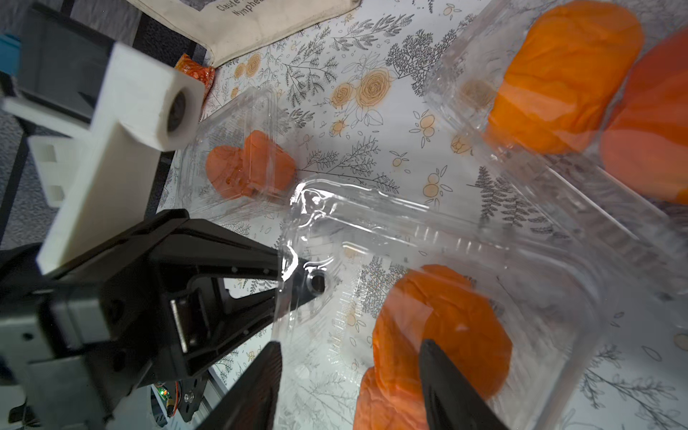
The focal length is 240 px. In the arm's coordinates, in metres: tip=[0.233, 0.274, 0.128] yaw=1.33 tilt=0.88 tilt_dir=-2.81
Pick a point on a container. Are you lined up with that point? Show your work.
Container: pixel (237, 167)
Where the gripper would land if lowered straight down: (386, 337)
Offset right in the image ≈ -0.201 m
Offset up in the image ≈ 0.148 m
Image right, in the arm's axes = (cos(yaw), sin(yaw)) = (cos(1.33), sin(1.33)) = (0.238, 0.971)
Image up, in the arm's axes = (-sin(yaw), cos(yaw)) = (-0.971, 0.238)
Move = offset right · image right + offset up · image up = -0.201 · (0.238, 0.971) + 0.148 · (-0.971, 0.238) = (-0.192, -0.160) m
New position = tip + move = (0.233, 0.274) + (-0.192, -0.160) = (0.041, 0.114) m
Length of the move = √((-0.192)² + (-0.160)²) = 0.250 m
Lined up (within 0.02 m)? 0.250 ≥ 0.02, so no
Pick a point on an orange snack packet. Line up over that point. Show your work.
Orange snack packet: pixel (572, 63)
Where the gripper would land if lowered straight down: (386, 337)
Offset right in the image ≈ 0.096 m
Offset up in the image ≈ 0.125 m
Image right, in the arm's axes = (cos(yaw), sin(yaw)) = (cos(1.33), sin(1.33)) = (0.238, 0.971)
Image up, in the arm's axes = (-sin(yaw), cos(yaw)) = (-0.971, 0.238)
Move = offset right · image right + offset up · image up = 0.096 · (0.238, 0.971) + 0.125 · (-0.971, 0.238) = (-0.099, 0.123) m
New position = tip + move = (0.233, 0.274) + (-0.099, 0.123) = (0.134, 0.397) m
Length of the move = √((-0.099)² + 0.123²) = 0.158 m
Lined up already (within 0.02 m)? 0.158 ≥ 0.02, so no
